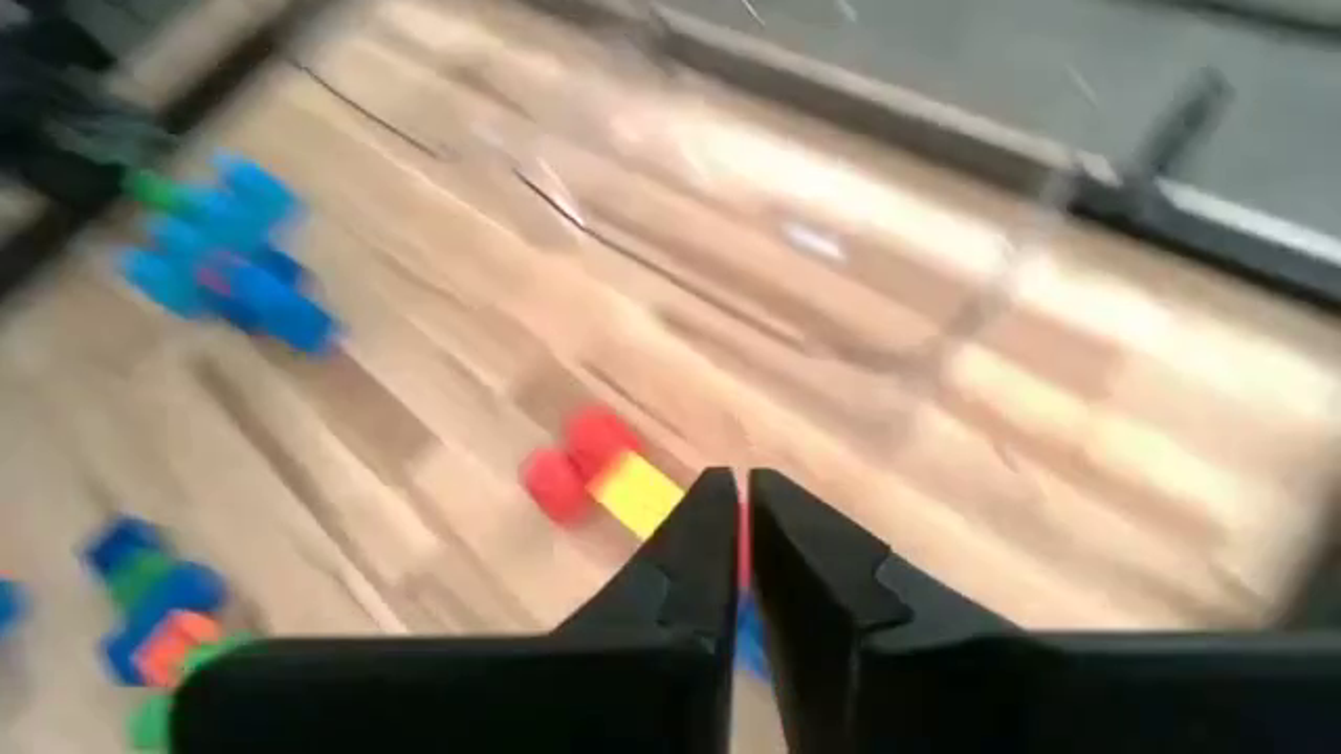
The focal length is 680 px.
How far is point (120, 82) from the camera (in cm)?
70.4
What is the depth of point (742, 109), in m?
0.485
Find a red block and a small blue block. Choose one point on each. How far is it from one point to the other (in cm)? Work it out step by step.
Red block: pixel (598, 436), depth ≈ 36.8 cm
Small blue block: pixel (133, 535), depth ≈ 42.1 cm
Difference in the image plane ≈ 30.5 cm
Depth difference = 42.1 - 36.8 = 5.3 cm
Straight-line distance = √(difference in the image plane² + depth difference²) = √(30.5² + 5.3²) = 31.0 cm
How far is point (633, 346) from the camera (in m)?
0.422
